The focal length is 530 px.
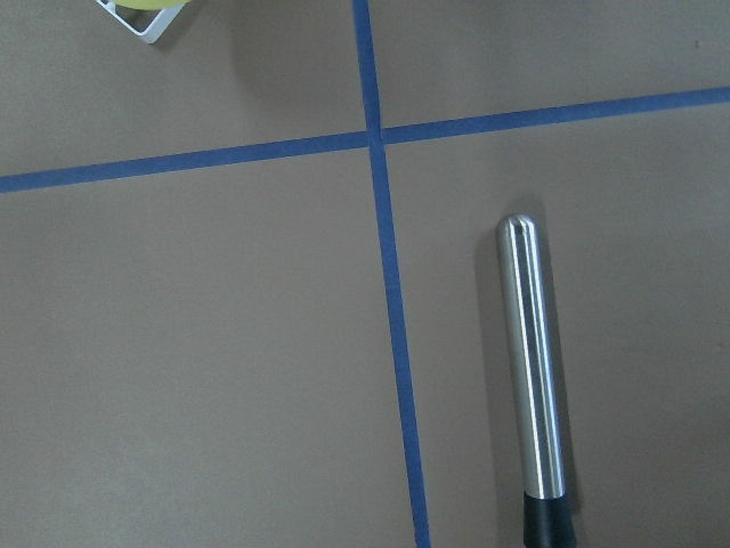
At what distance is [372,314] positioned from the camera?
1.104 feet

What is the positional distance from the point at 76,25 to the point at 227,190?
0.133 meters

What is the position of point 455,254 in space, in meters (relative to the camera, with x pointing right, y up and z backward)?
(0.057, 0.015, -0.335)

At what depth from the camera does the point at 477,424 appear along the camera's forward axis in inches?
13.52

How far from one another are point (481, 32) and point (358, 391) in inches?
9.29

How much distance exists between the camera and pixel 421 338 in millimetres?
338

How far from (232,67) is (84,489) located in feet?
0.927

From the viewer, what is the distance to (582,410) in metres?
0.345

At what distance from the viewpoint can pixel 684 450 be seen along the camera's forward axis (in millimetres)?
348

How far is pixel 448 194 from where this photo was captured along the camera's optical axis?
332mm

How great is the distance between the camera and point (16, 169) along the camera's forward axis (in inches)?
12.83

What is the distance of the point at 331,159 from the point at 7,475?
0.951ft

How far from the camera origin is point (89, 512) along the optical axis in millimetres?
342

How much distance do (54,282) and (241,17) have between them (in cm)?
20.0

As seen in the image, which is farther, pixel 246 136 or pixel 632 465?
pixel 632 465

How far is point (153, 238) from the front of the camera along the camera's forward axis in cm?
33.0

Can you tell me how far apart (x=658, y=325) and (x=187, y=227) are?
30.6 centimetres

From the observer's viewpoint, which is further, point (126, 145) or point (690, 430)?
point (690, 430)

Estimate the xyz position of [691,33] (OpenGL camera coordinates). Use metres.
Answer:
(0.203, 0.152, -0.328)

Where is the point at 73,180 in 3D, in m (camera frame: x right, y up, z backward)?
(-0.180, 0.059, -0.327)
